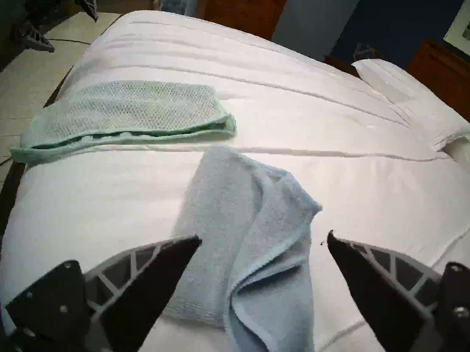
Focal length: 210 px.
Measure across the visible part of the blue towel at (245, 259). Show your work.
Physical size: about 14.9 cm
Edge pixels: (236, 347), (256, 161)
Apparent size = sqrt((256 - 236)^2 + (347 - 161)^2) = 187 px
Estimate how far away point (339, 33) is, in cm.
231.0
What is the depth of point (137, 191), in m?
0.171
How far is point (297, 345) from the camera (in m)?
0.116
